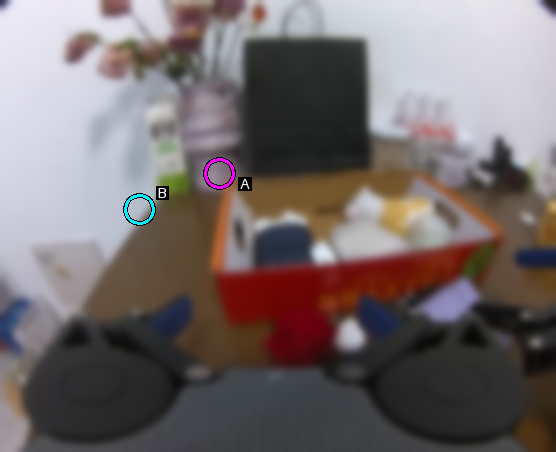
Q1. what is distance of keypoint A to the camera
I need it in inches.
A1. 21.4 inches

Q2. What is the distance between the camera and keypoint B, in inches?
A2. 27.3 inches

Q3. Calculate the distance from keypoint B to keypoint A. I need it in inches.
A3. 12.8 inches

